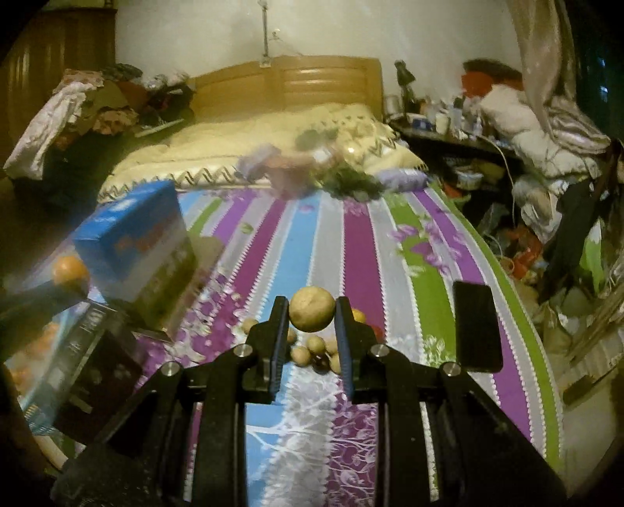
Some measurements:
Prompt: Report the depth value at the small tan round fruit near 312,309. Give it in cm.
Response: 11.2 cm

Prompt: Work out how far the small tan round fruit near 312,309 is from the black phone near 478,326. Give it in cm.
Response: 30.5 cm

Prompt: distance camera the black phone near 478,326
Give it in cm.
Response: 27.1 cm

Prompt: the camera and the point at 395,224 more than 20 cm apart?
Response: yes

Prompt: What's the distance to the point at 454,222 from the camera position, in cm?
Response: 48.9 cm

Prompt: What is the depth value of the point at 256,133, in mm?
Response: 1094 mm

